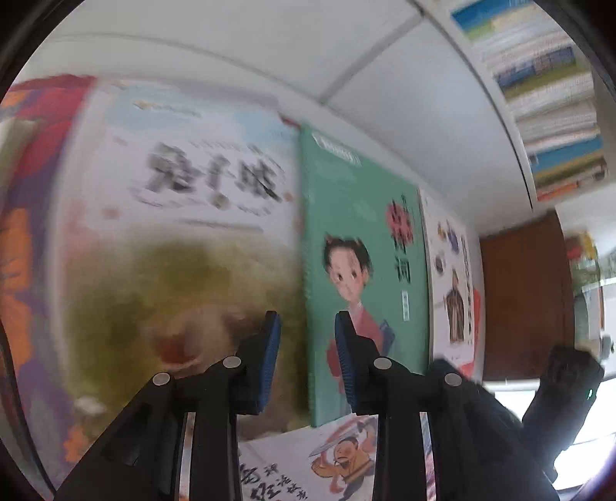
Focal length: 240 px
**Distance of the point at (217,257) from the lens?**
around 0.120 m

**How far off is the point at (372,162) from the point at (116,362)?**
around 0.256 m

**Can you measure the point at (217,257) to the point at (307,254)?**
around 0.055 m

**The point at (372,162) is how far from the camera?**
around 0.218 m

**Give me the depth of the point at (231,114).**
around 0.147 m

**i need the depth for the point at (225,237)**
around 0.125 m

